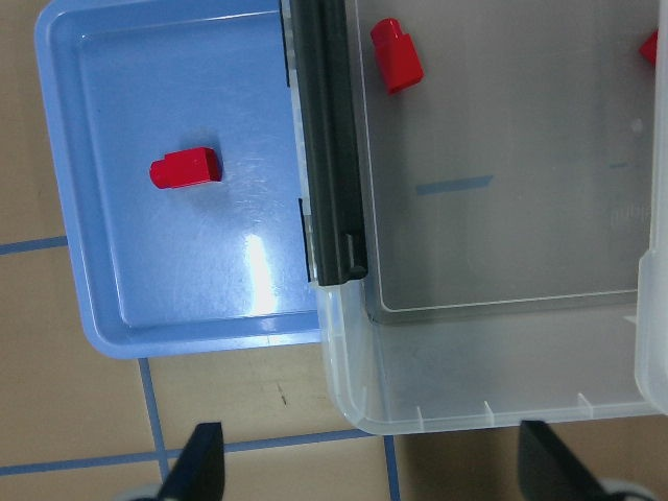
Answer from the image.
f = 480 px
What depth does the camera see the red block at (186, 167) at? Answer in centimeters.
43.7 centimeters.

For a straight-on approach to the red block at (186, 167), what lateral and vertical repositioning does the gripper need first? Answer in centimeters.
Left 14.9 centimeters, then up 10.5 centimeters.

